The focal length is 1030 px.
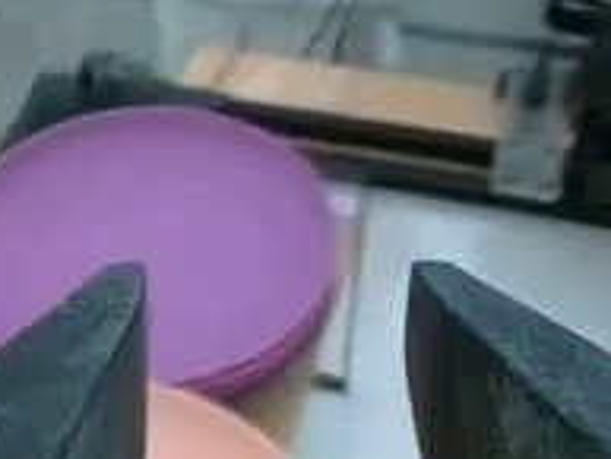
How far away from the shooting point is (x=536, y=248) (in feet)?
2.643

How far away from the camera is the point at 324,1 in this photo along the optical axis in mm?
1544

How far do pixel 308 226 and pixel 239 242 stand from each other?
1.47 inches

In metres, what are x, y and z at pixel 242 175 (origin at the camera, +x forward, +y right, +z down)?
(0.557, -0.036, -0.030)

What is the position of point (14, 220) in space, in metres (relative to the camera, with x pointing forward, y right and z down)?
(0.525, -0.153, -0.005)

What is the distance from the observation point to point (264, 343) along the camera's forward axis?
1.560ft

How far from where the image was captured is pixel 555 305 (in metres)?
0.761

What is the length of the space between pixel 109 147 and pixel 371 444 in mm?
255

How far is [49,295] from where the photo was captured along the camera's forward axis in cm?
50.8

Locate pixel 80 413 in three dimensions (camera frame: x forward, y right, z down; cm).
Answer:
(7.2, -1.6, 1.3)

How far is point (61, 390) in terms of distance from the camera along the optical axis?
75mm

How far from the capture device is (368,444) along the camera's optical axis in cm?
66.5

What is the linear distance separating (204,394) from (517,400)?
0.380m

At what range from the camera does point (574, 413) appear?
0.244 feet

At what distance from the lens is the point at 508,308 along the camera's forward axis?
9.6 cm

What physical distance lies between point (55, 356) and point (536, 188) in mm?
783

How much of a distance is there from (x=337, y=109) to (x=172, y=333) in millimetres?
463
